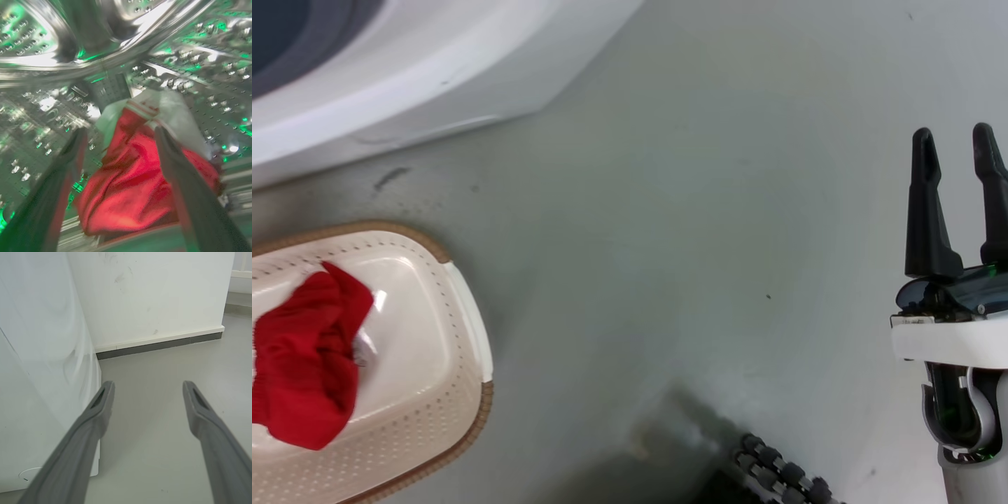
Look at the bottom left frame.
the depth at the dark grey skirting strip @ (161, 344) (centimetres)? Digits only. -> 92.1
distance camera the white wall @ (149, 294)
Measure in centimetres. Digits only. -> 76.1
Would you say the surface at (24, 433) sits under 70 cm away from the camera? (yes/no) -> Yes
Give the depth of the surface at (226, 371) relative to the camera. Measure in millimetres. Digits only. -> 738
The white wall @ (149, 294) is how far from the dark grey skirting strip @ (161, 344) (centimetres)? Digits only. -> 26.2
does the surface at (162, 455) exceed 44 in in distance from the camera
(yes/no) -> No
